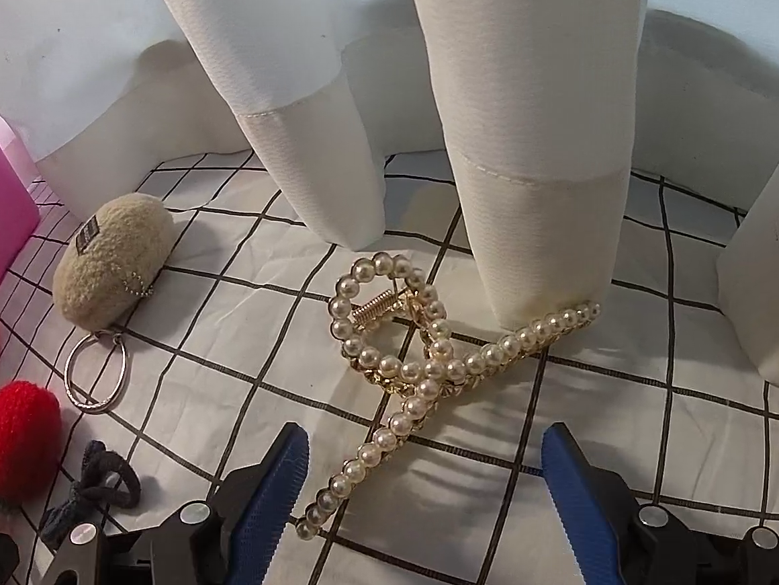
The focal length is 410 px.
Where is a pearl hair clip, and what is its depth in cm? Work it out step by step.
Pixel: (436, 378)
Opposite edges: (339, 278), (436, 404)
Size in the image = sqrt((436 - 339)^2 + (404 - 278)^2) = 159 px
Physical size ≈ 4.2 cm
Depth = focal length * physical size / size in the image = 410 * 4.2 / 159 = 10.8 cm
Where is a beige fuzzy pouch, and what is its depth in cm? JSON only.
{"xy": [107, 269], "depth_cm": 14.1}
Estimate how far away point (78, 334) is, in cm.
16.8
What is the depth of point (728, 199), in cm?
16.5
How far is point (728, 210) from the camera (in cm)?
16.6
